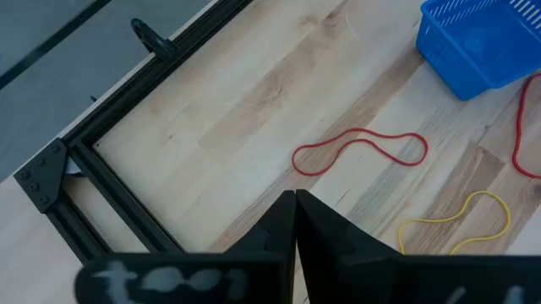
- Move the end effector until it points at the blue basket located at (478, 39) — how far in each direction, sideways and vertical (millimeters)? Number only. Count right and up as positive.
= +234, +75
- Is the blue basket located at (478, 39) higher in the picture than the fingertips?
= yes
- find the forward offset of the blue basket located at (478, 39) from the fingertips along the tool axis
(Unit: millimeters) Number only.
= 255
